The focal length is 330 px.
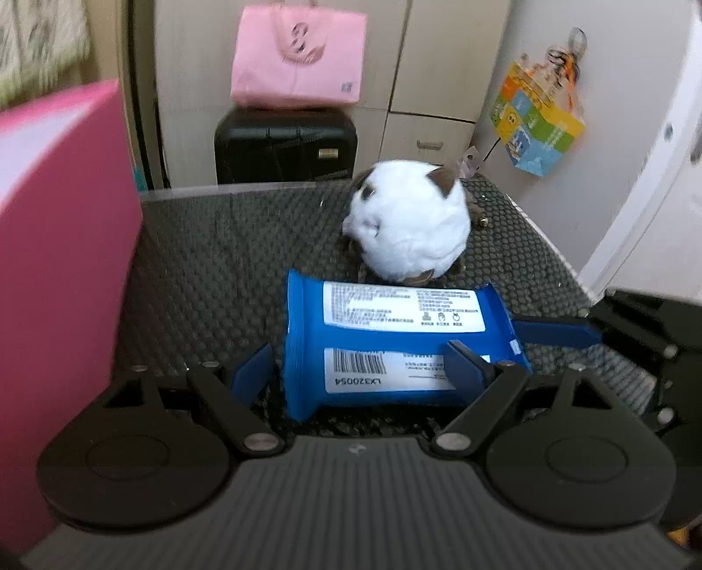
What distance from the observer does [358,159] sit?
1039 millimetres

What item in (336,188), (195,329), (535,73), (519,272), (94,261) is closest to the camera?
(94,261)

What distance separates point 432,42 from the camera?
0.783 meters

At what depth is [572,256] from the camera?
680 millimetres

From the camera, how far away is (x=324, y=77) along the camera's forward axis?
682mm

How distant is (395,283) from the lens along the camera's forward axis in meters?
0.199

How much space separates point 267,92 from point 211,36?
10.27 inches

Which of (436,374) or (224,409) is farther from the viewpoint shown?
(436,374)

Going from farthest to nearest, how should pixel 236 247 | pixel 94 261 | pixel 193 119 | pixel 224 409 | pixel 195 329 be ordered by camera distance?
pixel 193 119, pixel 236 247, pixel 195 329, pixel 94 261, pixel 224 409

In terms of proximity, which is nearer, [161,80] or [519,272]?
[519,272]

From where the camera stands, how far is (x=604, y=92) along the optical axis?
0.499 metres

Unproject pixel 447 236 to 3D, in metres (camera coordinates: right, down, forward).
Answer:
(0.051, -0.019, 0.175)

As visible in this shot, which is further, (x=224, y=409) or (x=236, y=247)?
(x=236, y=247)

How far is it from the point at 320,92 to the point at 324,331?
2.331ft

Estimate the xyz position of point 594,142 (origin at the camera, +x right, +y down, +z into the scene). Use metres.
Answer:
(0.555, -0.300, 0.562)

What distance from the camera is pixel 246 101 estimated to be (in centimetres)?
68.9

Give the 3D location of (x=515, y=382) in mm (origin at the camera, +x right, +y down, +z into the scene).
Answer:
(50, 34, 89)

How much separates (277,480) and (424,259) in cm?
15.0

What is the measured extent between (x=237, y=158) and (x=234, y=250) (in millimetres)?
589

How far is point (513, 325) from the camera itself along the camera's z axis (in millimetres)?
175

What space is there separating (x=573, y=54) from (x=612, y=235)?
18.59 inches

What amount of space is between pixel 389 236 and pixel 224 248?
111mm

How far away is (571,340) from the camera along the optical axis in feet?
0.505
